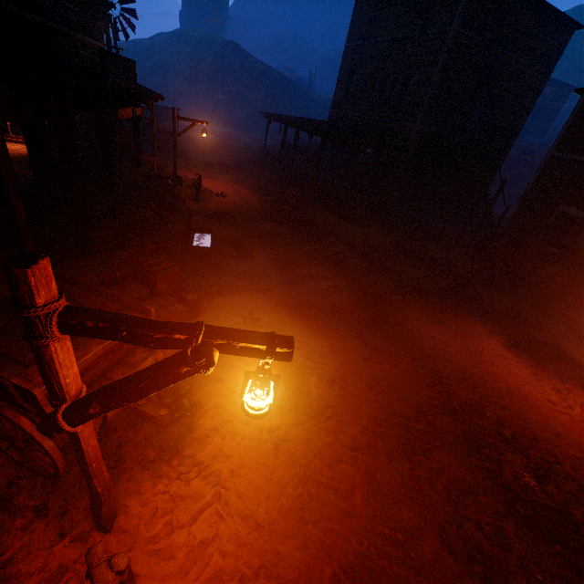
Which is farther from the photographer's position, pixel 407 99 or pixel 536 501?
pixel 407 99

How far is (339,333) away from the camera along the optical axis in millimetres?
7254

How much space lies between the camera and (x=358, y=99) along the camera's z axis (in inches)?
780

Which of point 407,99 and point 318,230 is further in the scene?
point 407,99

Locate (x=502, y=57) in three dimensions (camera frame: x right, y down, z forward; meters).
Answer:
(10.82, -12.08, 15.02)

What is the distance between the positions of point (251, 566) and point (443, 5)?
2120 centimetres

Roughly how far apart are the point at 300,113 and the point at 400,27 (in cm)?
4153

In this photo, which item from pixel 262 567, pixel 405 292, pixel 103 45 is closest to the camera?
pixel 262 567

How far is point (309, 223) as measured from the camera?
14141mm

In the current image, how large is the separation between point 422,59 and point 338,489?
19.2m

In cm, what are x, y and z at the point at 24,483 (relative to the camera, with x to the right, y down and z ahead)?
(-322, 230, 351)

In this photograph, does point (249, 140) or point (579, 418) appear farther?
point (249, 140)

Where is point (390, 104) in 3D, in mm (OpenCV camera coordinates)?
(5774, -11038, 17188)

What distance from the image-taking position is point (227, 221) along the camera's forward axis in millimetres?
12180

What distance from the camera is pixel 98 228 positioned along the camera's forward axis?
726 centimetres

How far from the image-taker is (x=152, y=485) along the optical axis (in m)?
3.74

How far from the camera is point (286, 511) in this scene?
3.82m

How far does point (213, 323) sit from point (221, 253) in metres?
3.64

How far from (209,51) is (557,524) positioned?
75972 millimetres

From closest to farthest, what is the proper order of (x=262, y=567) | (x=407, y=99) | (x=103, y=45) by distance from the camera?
(x=262, y=567)
(x=103, y=45)
(x=407, y=99)

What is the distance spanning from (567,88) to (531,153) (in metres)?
18.2

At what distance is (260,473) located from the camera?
413 centimetres

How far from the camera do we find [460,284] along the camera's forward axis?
11469 millimetres
